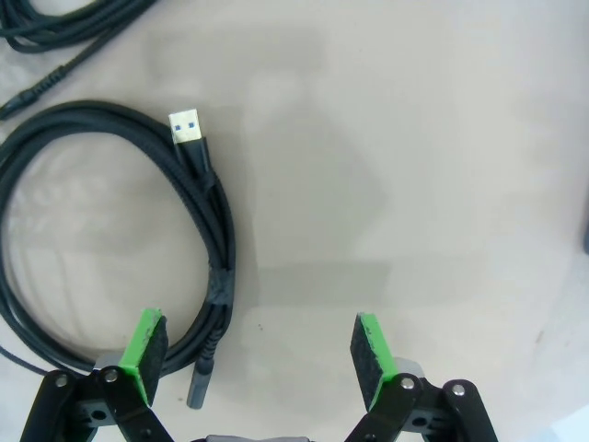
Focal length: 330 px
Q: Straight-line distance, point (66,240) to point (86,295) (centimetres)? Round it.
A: 3 cm
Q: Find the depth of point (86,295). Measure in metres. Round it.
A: 0.17 m
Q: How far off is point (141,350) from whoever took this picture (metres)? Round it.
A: 0.11 m
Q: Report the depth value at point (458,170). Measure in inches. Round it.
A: 6 in
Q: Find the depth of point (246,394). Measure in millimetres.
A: 202 mm
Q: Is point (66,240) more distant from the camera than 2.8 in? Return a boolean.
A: true
